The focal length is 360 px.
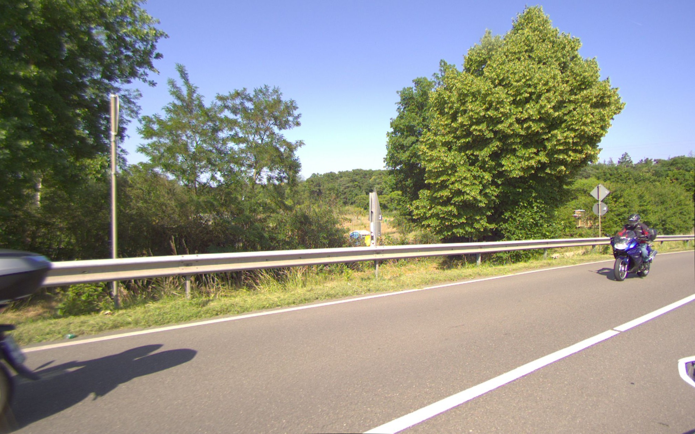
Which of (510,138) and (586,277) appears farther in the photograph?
(510,138)

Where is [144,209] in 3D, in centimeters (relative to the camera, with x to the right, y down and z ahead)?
(-938, -46, 1630)

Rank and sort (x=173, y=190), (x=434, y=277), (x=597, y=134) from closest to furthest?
(x=434, y=277) < (x=597, y=134) < (x=173, y=190)

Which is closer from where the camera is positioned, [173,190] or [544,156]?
[544,156]

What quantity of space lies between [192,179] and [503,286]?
13.9 metres

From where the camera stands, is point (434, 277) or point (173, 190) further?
point (173, 190)

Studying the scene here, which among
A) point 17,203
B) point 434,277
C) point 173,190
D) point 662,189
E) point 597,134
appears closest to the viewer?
point 434,277

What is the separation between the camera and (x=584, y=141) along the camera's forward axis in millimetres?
14135

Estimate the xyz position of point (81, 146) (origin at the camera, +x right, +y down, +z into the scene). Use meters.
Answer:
(-6.21, -1.63, 8.25)

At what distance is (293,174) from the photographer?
52.1 feet

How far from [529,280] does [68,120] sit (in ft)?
35.4

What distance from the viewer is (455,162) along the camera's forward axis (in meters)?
15.0

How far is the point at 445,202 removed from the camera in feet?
52.3

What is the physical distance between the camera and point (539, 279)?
8.84 meters

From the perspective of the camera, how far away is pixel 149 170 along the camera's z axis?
16.2 metres

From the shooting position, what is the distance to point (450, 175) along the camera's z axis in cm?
1487

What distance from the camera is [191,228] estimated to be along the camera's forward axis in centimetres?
1578

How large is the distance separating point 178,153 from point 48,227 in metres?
5.16

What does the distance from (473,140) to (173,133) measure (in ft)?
41.0

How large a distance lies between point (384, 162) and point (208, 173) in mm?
13663

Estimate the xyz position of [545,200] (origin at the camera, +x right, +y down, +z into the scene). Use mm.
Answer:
(9089, -856, 16604)

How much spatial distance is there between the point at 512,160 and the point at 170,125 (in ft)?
45.2

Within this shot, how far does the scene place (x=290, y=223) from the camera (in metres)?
17.2
